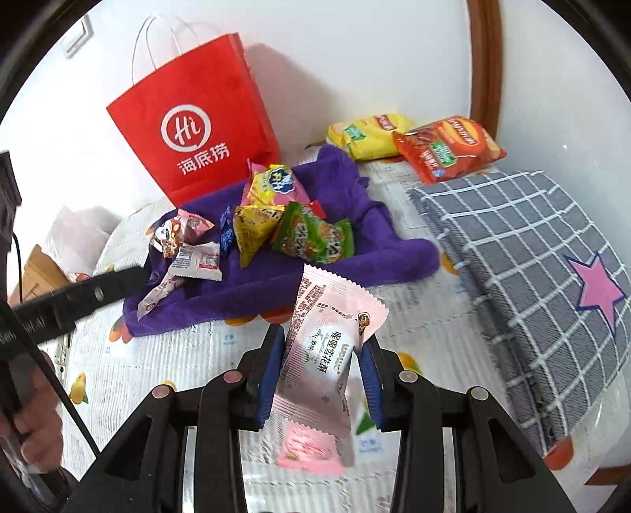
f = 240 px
Depth reading at the yellow triangle pack at pixel (254, 229)? Answer: 0.268 m
At what distance from the camera does the pale pink snack packet at pixel (329, 347) appear? Answer: 0.097 m
Tell me how much more distant the folded grey checked cloth at pixel (525, 253) is than the spot at pixel (350, 343). Answer: 0.095 m
Measured from the camera, is the table at pixel (414, 316) farther than the panda packet at pixel (170, 233)? Yes or no? Answer: no
